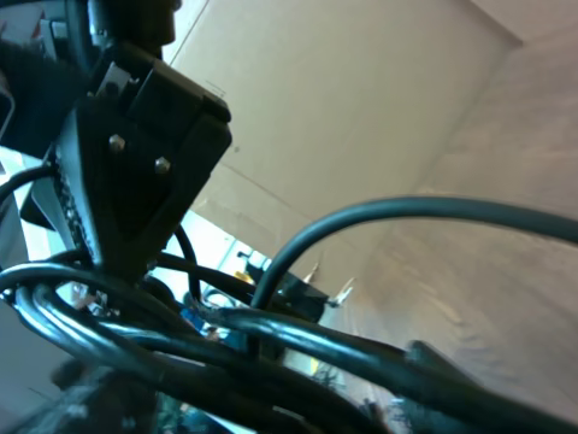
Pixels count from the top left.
Q: I want to know how far point (346, 162) is from the camera. Tell me briefly.
A: 40.6 in, roughly.
Q: I want to know how far point (353, 321) is from the camera. Tell me briefly.
A: 36.4 in, roughly.
Q: I want to know how far point (236, 148) is from the camera. Tell me briefly.
A: 40.9 in, roughly.
Q: I want to know how far point (502, 99) is from the camera. Tell me briefly.
A: 32.7 in, roughly.
Q: I want to know how far point (217, 107) is from the camera. Tell me briefly.
A: 7.5 in, roughly.
